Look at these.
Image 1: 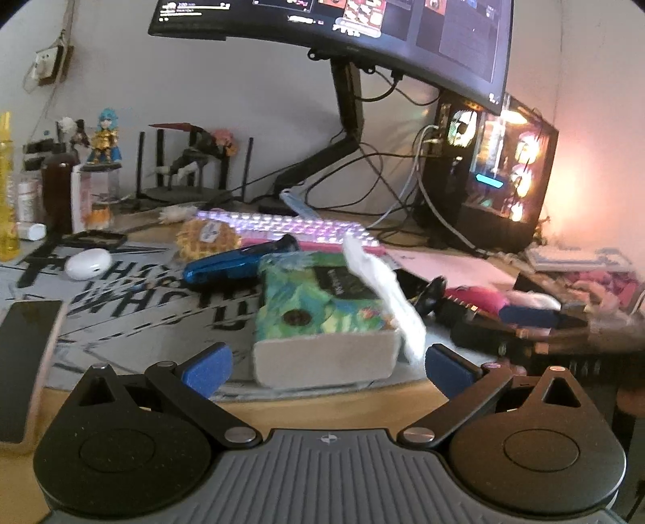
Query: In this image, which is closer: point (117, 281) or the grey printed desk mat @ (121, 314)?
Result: grey printed desk mat @ (121, 314)
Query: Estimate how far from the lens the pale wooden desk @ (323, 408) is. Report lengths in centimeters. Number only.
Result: 20.6
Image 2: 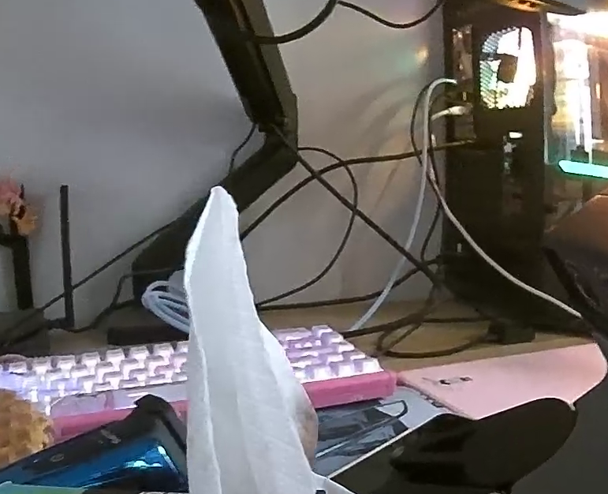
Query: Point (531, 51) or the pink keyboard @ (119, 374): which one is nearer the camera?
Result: pink keyboard @ (119, 374)
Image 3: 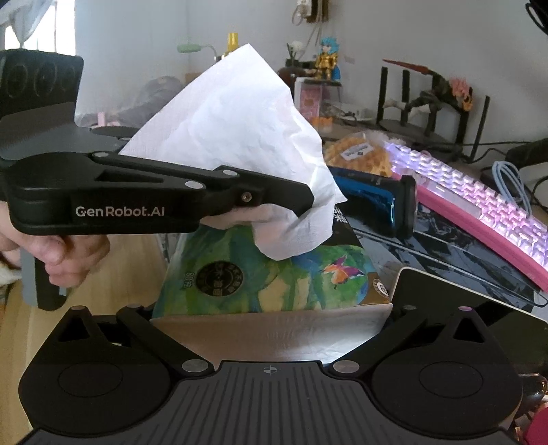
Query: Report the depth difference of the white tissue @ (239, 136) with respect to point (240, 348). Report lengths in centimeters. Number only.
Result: 2.8
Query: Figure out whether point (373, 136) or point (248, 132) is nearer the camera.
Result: point (248, 132)
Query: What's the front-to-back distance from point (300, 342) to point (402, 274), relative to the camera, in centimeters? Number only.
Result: 7.4
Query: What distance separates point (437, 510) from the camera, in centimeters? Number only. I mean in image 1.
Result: 3.5
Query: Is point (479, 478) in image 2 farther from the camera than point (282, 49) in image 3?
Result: No
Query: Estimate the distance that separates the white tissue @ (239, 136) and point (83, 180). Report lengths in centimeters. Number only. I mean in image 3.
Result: 7.7
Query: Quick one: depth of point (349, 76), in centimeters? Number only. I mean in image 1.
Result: 48.7
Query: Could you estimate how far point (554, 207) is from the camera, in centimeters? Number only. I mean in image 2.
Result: 65.0
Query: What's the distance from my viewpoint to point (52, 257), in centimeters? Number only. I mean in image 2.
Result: 62.6
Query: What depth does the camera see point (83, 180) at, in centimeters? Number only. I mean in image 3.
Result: 7.2
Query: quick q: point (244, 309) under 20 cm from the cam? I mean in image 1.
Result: No
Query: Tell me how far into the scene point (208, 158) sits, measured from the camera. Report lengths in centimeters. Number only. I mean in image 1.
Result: 59.5
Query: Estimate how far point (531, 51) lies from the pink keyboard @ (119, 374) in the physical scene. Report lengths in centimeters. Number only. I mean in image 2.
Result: 56.3
